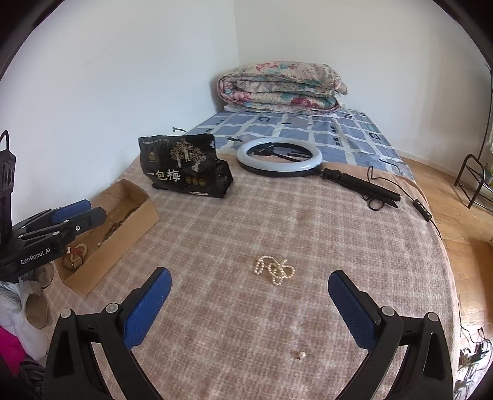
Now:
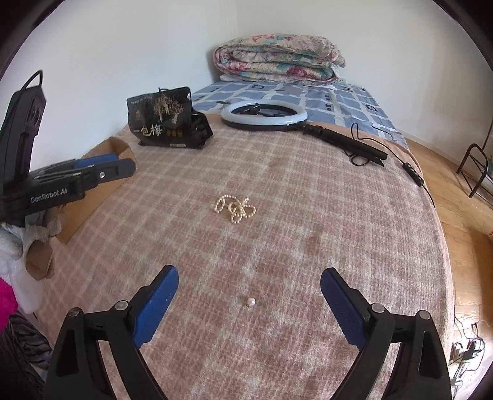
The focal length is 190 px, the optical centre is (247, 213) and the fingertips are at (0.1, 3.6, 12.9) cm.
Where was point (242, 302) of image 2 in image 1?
[294, 357]
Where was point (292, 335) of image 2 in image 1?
[337, 375]
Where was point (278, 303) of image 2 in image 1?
[323, 353]
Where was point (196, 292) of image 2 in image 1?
[251, 353]
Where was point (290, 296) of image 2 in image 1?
[333, 345]
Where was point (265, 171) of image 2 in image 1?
[295, 225]
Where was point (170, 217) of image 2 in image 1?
[208, 280]
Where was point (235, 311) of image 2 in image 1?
[288, 364]
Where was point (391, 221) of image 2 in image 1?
[408, 264]
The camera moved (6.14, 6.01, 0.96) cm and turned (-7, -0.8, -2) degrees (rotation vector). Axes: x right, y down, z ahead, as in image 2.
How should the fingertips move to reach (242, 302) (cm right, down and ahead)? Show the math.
Match in image 1: (294, 357)
Lens distortion: too large to triangulate
Estimated depth ≈ 19.4 cm
Right of the camera ≈ -0.6 cm
Down from the camera ≈ 9.9 cm
From the fingertips = (right, down, depth) - fingertips = (-0.6, 9.9, 19.4) - (0.1, 3.6, 12.9) = (-0.7, 6.3, 6.5) cm
Between the fingers? no
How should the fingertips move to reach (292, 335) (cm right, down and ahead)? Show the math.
Match in image 1: (337, 375)
Lens distortion: too large to triangulate
Estimated depth ≈ 16.7 cm
Right of the camera ≈ 4.8 cm
Down from the camera ≈ 12.8 cm
From the fingertips = (right, down, depth) - fingertips = (4.8, 12.8, 16.7) - (0.1, 3.6, 12.9) = (4.7, 9.2, 3.8) cm
Between the fingers? no
